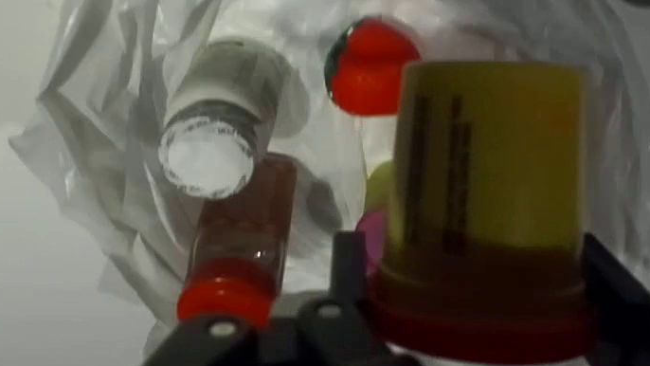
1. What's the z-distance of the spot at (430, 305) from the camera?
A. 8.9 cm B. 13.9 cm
B.
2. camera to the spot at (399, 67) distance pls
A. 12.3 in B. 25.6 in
A.
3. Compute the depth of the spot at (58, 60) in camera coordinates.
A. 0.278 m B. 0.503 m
A.
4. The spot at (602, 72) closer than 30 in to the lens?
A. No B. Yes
B.
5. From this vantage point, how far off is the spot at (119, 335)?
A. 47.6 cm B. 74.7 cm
A.
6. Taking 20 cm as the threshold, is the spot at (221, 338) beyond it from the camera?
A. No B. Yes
A.
